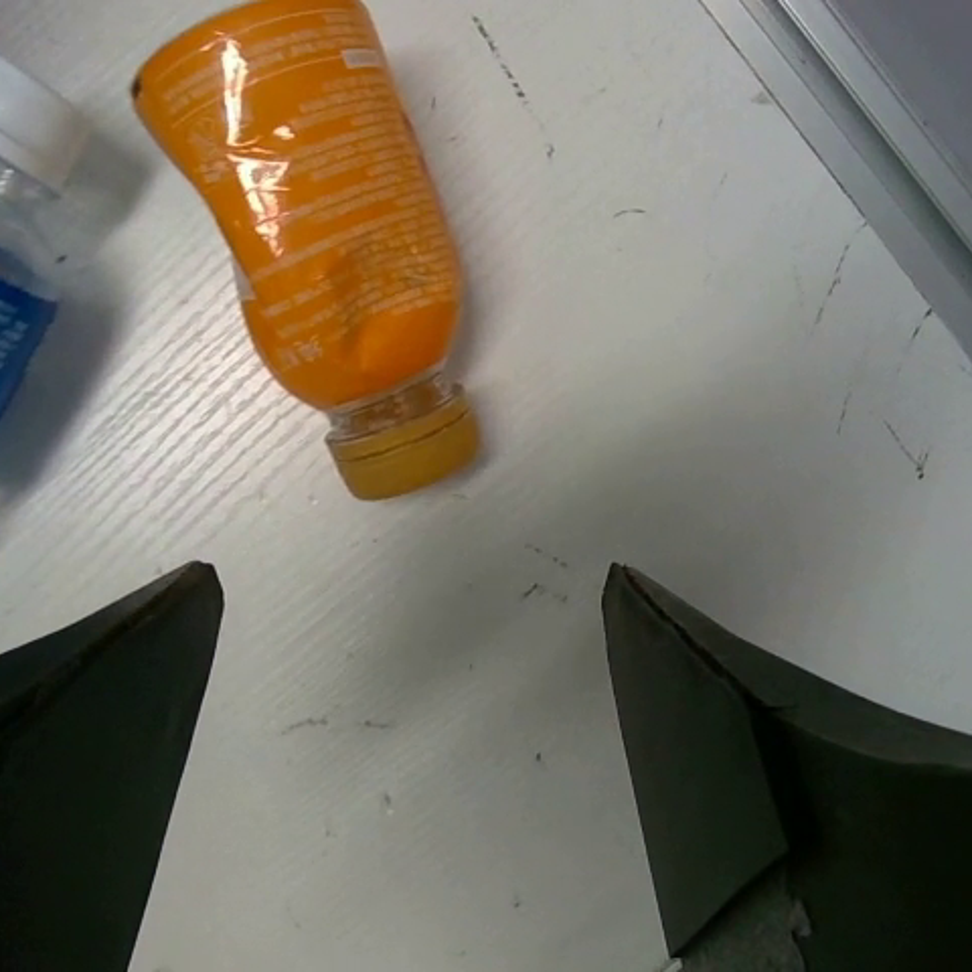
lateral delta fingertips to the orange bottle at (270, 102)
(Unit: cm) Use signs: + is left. 3.2
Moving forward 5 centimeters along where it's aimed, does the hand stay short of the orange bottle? Yes
